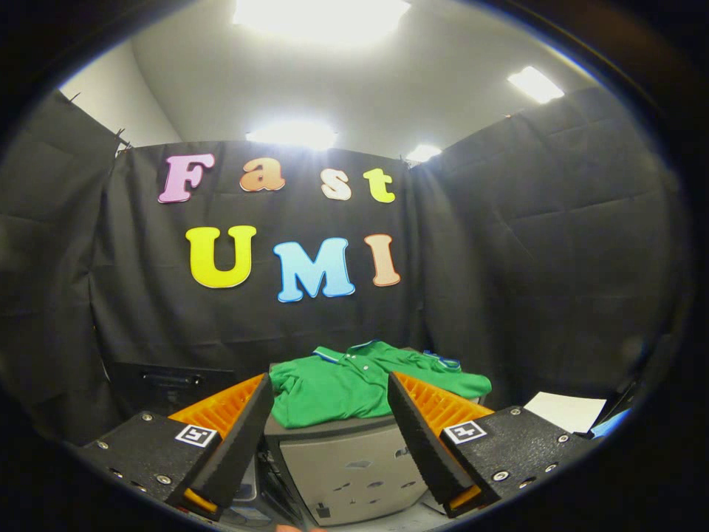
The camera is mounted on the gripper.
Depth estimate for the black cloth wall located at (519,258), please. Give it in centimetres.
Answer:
It's about 88.3 centimetres away.
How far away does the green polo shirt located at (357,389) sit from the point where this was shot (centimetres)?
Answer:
About 38.4 centimetres.
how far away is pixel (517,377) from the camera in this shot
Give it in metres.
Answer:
Close to 0.790 metres.
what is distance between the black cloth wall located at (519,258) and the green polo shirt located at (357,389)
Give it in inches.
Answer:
Best guess: 36.4 inches.
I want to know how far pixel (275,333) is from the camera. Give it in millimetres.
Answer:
Estimated at 981 millimetres.
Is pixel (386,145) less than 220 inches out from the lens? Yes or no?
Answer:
Yes
